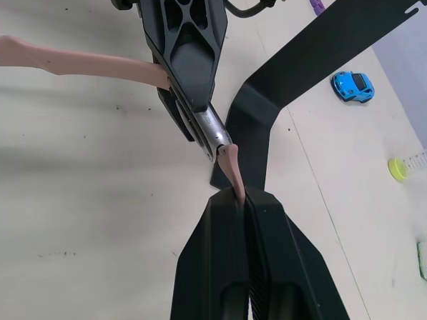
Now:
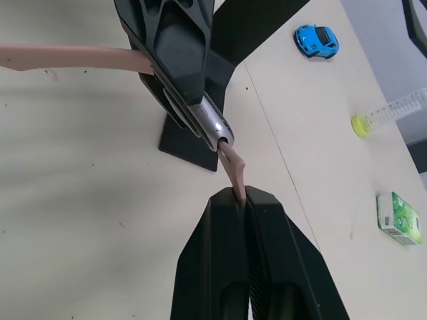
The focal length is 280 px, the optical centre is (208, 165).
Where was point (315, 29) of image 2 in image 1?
[352, 75]
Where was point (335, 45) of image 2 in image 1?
[371, 90]
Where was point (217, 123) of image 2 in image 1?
moved
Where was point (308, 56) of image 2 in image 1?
[345, 100]
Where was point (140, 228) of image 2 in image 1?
hidden
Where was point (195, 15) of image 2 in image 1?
moved
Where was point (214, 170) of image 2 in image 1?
hidden
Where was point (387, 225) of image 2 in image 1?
out of view
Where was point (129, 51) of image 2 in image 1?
moved
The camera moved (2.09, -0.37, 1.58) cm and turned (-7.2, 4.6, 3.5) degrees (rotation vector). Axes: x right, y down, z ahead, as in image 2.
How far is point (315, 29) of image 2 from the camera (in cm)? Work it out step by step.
In image 1: (352, 75)
Lens distortion: small
Without the rotation = (352, 75) rotated by (7.2, -4.6, -3.5) degrees = (324, 30)
Disparity in x = 324 - 315 = 9 px, too small to triangulate
Depth by eye ≈ 43.7 cm
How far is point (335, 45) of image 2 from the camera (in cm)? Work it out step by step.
In image 1: (371, 90)
Lens distortion: small
Without the rotation = (371, 90) rotated by (7.2, -4.6, -3.5) degrees = (343, 46)
Disparity in x = 343 - 335 = 8 px, too small to triangulate
Depth by eye ≈ 45.8 cm
